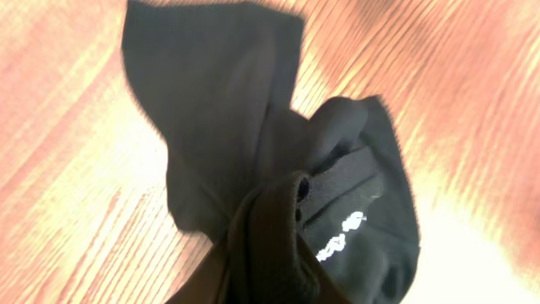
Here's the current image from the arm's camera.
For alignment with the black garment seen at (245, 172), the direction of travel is left.
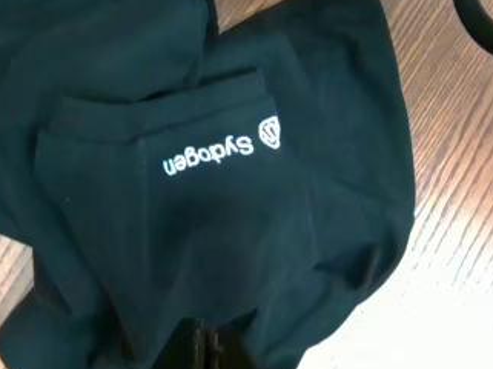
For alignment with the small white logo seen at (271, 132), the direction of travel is right.
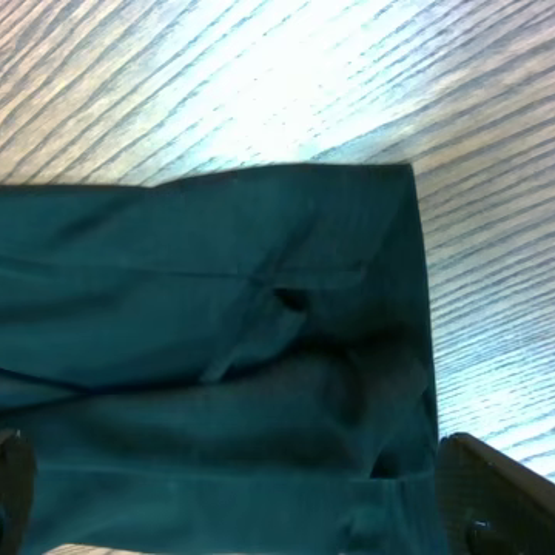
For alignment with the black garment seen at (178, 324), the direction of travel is left.
